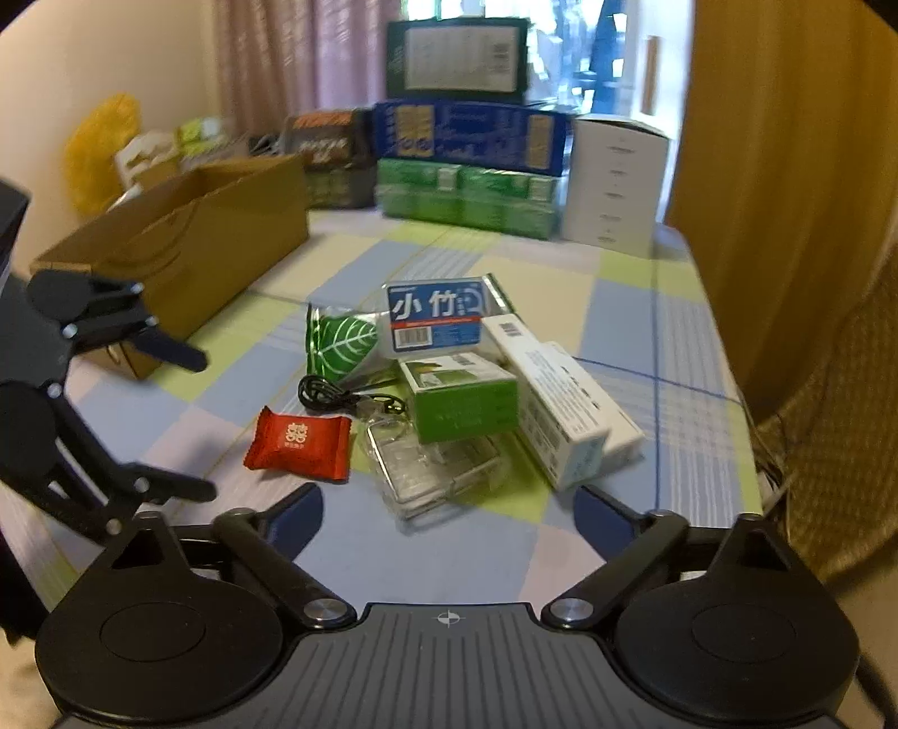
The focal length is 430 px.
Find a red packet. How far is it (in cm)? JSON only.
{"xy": [303, 446], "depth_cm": 25.7}
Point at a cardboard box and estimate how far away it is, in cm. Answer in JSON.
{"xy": [618, 158], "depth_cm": 44.2}
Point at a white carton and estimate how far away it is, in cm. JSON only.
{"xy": [566, 429], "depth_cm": 21.4}
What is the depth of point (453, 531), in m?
0.237
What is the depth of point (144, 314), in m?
0.205
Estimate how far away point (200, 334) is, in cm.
38.3
